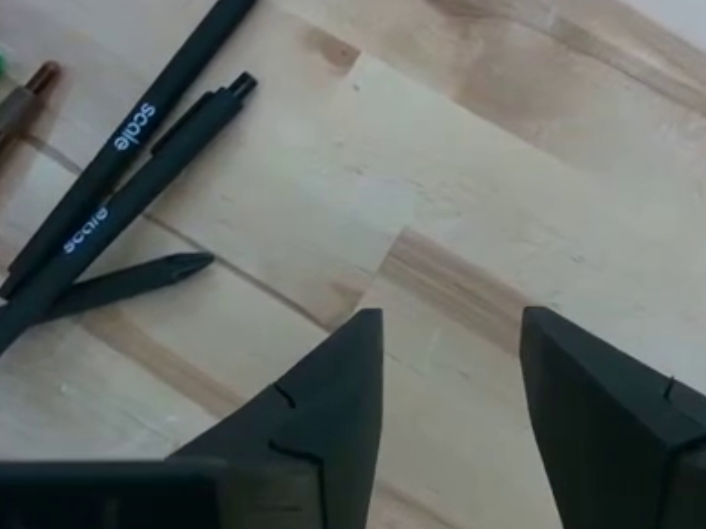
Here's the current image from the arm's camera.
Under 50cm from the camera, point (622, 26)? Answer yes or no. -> Yes.
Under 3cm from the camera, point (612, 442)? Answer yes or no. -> No.
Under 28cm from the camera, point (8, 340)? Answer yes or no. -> Yes.
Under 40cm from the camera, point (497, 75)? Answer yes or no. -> Yes.
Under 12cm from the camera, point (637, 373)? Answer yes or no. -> Yes.
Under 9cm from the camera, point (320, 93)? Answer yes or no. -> No.
